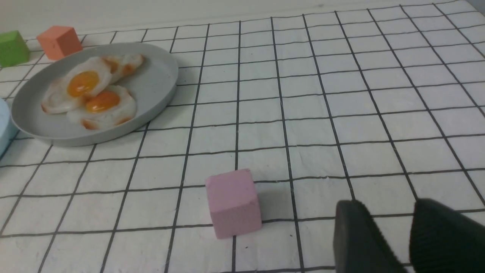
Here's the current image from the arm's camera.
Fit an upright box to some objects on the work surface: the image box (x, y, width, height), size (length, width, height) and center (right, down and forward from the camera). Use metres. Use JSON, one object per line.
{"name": "pink cube", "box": [206, 169, 56, 70], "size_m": [0.034, 0.032, 0.039], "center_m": [-0.006, 0.053, 0.257]}

